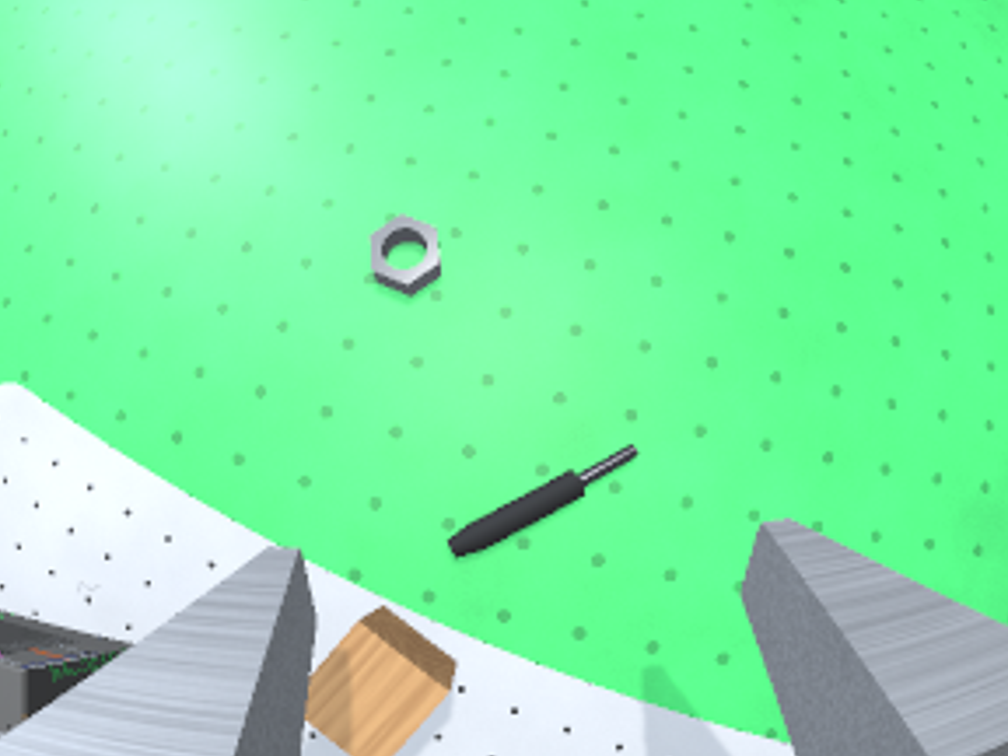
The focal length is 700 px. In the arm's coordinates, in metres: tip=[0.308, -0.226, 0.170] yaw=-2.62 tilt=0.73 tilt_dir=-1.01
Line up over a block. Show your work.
Block: pixel (379, 687)
Going straight down, the gripper lands at: (512, 561)
Offset right in the image ≈ -0.031 m
Offset up in the image ≈ -0.026 m
Image right, in the arm's axes = (cos(yaw), sin(yaw)) = (cos(-2.62), sin(-2.62)) = (-0.867, -0.498)
Image up, in the arm's axes = (-sin(yaw), cos(yaw)) = (0.498, -0.867)
Move = offset right × image right + offset up × image up = -0.031 × (-0.867, -0.498) + (-0.026) × (0.498, -0.867) = (0.014, 0.038) m
Target = tip + move = (0.308, -0.226) + (0.014, 0.038) = (0.322, -0.188) m
Length of the move = √(0.014² + 0.038²) = 0.040 m
Already lined up (within 0.02 m)? 0.040 ≥ 0.02, so no
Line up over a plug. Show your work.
Plug: pixel (533, 505)
Going straight down, the gripper lands at: (512, 561)
Offset right in the image ≈ 0.005 m
Offset up in the image ≈ 0.015 m
Image right, in the arm's axes = (cos(yaw), sin(yaw)) = (cos(-2.62), sin(-2.62)) = (-0.867, -0.498)
Image up, in the arm's axes = (-sin(yaw), cos(yaw)) = (0.498, -0.867)
Move = offset right × image right + offset up × image up = 0.005 × (-0.867, -0.498) + 0.015 × (0.498, -0.867) = (0.003, -0.015) m
Target = tip + move = (0.308, -0.226) + (0.003, -0.015) = (0.311, -0.241) m
Length of the move = √(0.003² + (-0.015)²) = 0.015 m
Already lined up (within 0.02 m)? 0.015 < 0.02, so yes
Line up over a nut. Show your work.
Nut: pixel (393, 239)
Going straight down, the gripper lands at: (512, 561)
Offset right in the image ≈ -0.031 m
Offset up in the image ≈ 0.093 m
Image right, in the arm's axes = (cos(yaw), sin(yaw)) = (cos(-2.62), sin(-2.62)) = (-0.867, -0.498)
Image up, in the arm's axes = (-sin(yaw), cos(yaw)) = (0.498, -0.867)
Move = offset right × image right + offset up × image up = -0.031 × (-0.867, -0.498) + 0.093 × (0.498, -0.867) = (0.073, -0.065) m
Target = tip + move = (0.308, -0.226) + (0.073, -0.065) = (0.381, -0.291) m
Length of the move = √(0.073² + (-0.065)²) = 0.098 m
Already lined up (within 0.02 m)? 0.098 ≥ 0.02, so no
